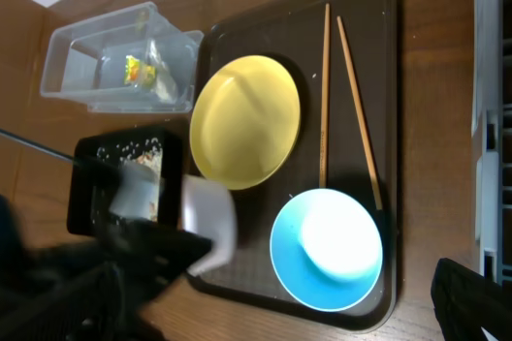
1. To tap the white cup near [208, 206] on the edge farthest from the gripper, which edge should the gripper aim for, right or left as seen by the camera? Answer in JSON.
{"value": "left"}
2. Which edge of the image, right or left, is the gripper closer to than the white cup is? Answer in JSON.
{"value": "right"}
